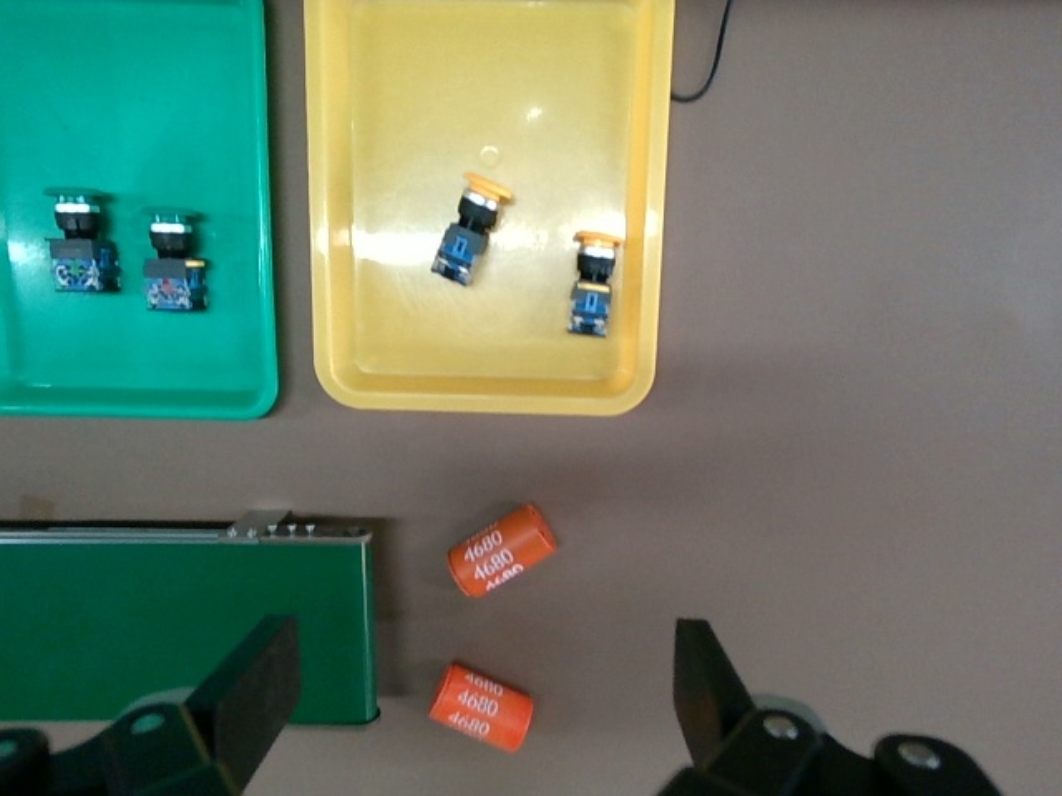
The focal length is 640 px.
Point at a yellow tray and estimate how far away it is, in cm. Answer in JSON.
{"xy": [536, 95], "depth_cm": 48.6}
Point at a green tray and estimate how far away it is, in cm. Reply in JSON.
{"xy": [135, 98], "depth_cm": 49.4}
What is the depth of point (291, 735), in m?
0.582
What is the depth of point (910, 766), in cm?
9.3
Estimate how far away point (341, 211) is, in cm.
49.2
